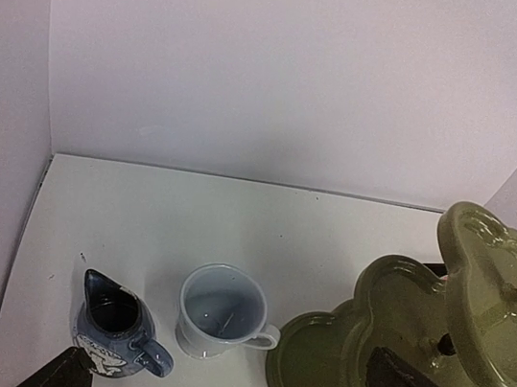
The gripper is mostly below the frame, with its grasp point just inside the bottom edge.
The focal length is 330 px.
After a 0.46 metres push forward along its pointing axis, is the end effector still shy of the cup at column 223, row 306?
no
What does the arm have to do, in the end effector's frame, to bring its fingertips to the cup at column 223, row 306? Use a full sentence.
In the end effector's own frame, reaching the cup at column 223, row 306 takes a move of 0.008 metres left, 0.168 metres down and 0.208 metres forward.
